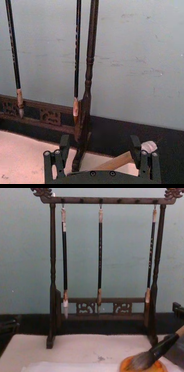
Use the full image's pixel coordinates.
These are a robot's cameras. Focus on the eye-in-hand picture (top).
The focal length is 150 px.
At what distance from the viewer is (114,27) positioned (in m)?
0.37

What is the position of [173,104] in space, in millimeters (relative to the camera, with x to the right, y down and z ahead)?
(223, 35, 408)

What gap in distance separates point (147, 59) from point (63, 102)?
0.934 feet

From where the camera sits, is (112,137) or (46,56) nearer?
(112,137)

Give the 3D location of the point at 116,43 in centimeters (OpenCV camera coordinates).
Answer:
(6.3, -12.5, 38.4)

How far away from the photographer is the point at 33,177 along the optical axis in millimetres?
269

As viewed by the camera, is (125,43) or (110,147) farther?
(125,43)

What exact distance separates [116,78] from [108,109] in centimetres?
10.0

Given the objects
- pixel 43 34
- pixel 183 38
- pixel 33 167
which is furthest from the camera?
pixel 43 34

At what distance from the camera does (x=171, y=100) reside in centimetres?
40.5

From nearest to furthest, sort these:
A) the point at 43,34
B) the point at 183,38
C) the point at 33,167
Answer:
1. the point at 33,167
2. the point at 183,38
3. the point at 43,34

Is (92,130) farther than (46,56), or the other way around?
(46,56)

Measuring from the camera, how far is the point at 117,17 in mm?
361

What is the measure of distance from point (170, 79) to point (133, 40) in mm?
140

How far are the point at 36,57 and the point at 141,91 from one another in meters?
0.32

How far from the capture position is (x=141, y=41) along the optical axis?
36.8 cm

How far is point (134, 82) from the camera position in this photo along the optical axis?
411 millimetres

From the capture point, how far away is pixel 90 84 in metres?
0.27

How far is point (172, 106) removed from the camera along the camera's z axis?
1.349 feet

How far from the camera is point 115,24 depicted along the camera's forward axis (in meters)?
0.37

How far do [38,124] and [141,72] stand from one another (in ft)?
0.93

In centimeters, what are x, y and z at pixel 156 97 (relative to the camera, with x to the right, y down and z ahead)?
(17.6, 1.4, 41.2)

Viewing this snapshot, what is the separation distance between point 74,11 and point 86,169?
14.43 inches
